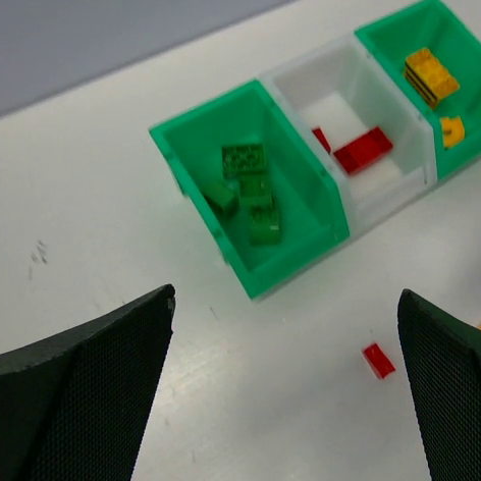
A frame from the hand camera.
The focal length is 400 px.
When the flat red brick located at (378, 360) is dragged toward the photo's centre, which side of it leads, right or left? left
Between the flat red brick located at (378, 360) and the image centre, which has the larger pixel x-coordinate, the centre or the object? the object
